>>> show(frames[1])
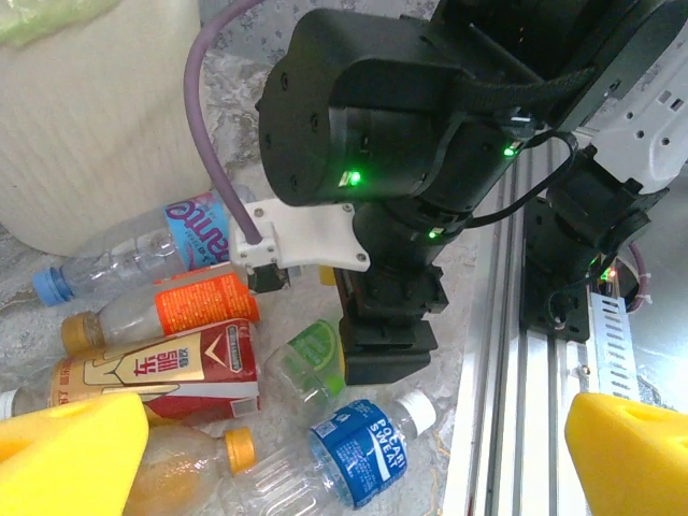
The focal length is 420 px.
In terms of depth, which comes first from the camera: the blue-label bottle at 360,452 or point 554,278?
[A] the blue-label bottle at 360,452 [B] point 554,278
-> [A]
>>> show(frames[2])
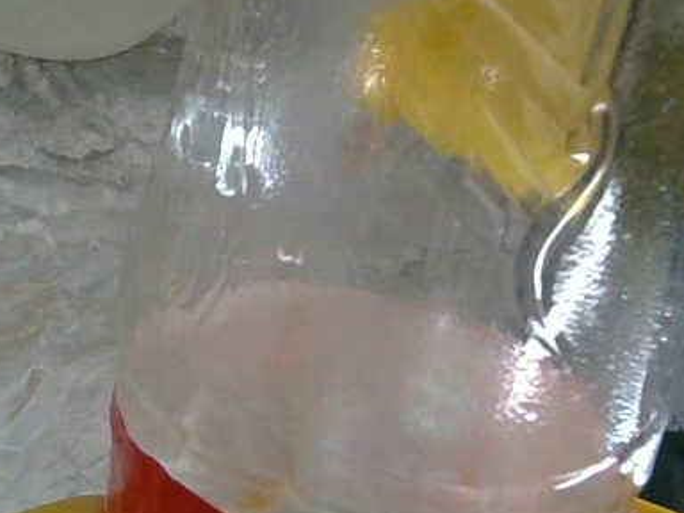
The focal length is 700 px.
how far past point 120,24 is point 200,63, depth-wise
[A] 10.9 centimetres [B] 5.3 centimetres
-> [B]
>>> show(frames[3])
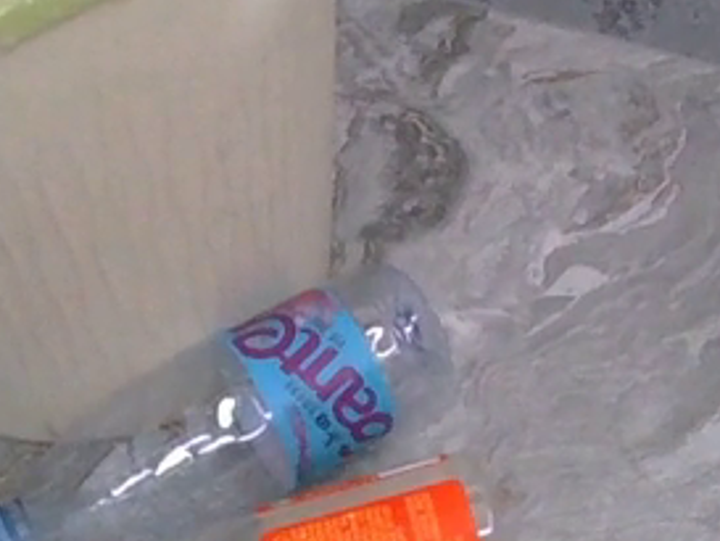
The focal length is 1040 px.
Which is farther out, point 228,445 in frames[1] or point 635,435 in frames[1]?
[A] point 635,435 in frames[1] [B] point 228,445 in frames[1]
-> [B]
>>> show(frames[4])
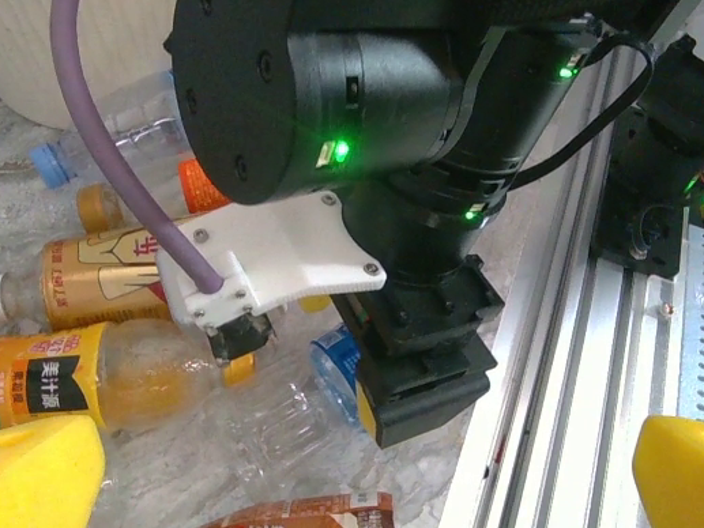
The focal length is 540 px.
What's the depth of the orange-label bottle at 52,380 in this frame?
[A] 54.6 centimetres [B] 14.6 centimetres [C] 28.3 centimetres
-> [C]
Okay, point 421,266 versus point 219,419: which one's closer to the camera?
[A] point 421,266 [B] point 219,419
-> [A]
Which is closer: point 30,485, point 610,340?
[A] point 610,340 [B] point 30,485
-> [B]
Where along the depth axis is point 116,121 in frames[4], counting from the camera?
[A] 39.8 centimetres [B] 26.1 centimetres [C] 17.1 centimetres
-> [A]
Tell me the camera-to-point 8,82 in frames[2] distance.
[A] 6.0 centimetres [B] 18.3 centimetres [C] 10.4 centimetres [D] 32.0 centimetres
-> [D]
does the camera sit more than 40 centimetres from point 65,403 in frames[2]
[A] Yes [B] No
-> [B]
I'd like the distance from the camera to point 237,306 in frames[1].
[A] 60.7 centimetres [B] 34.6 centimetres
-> [B]
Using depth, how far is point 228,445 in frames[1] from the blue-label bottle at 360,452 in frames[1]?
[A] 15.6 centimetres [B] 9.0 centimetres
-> [B]
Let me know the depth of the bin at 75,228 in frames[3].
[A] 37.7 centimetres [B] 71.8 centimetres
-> [A]
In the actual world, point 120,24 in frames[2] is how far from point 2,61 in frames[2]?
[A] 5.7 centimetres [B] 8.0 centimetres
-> [A]
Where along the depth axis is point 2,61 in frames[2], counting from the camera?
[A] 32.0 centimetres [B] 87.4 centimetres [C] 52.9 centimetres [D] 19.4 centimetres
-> [A]
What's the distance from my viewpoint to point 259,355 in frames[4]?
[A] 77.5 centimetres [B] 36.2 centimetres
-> [B]
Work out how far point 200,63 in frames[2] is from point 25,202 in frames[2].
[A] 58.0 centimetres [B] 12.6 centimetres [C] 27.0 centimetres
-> [B]
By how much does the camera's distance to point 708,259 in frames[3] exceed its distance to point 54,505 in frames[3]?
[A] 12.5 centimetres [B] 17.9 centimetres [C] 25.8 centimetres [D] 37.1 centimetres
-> [A]
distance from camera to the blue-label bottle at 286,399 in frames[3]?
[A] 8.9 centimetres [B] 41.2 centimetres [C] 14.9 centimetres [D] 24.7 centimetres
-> [B]
